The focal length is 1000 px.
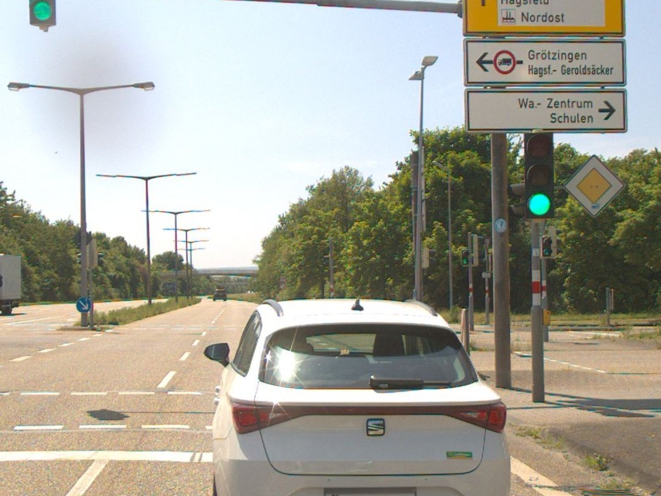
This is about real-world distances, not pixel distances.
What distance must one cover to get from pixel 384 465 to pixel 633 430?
602cm

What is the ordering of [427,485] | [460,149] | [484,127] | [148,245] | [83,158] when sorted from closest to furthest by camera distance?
[427,485], [484,127], [83,158], [460,149], [148,245]

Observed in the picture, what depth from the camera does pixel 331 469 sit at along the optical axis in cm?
490

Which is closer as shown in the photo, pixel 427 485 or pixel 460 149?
pixel 427 485

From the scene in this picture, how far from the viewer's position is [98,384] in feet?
52.4

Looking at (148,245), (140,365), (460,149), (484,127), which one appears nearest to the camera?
(484,127)

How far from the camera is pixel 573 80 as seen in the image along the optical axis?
626 inches

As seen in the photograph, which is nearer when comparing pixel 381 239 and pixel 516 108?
pixel 516 108

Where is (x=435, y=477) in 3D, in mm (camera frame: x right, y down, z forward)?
(522, 1091, 4989)

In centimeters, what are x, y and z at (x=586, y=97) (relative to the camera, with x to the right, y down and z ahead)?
(398, -223, 1595)

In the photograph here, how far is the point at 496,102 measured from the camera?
51.6 ft

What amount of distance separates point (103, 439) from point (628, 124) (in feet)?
32.6

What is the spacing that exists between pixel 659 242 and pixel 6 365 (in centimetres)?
3337

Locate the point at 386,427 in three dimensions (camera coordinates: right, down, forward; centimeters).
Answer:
(29, 88, 515)

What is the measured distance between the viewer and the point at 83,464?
8652 mm

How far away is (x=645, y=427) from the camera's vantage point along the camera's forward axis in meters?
10.4

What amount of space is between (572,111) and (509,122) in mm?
1022

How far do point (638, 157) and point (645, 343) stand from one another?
132 ft

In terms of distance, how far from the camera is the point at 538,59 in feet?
52.0

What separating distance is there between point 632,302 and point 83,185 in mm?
33459

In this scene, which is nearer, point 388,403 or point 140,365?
point 388,403

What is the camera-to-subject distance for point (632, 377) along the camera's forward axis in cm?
1692

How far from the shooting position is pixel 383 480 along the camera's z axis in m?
4.93
